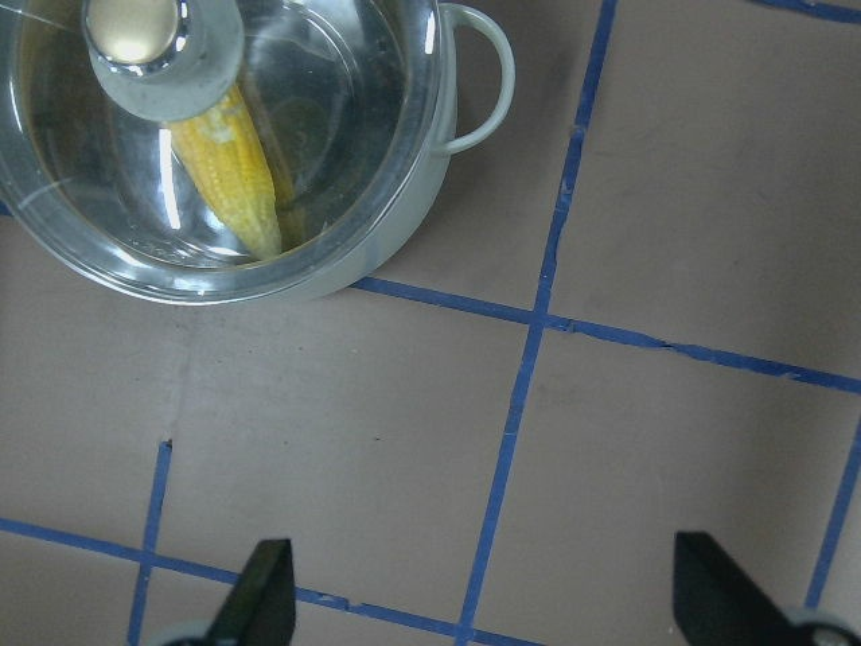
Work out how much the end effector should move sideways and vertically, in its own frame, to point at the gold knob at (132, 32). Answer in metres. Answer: You'd move 0.129 metres to the left and 0.160 metres up.
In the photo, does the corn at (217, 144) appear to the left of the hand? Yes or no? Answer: yes
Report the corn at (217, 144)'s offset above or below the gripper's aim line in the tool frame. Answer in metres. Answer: For the arm to point straight at the corn at (217, 144), its up/down shift in the gripper's frame is 0.135 metres up.
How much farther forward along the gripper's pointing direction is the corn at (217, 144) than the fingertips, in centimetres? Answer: Around 20.3 centimetres to go.
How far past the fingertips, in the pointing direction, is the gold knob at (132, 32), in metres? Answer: Still 0.100 metres.
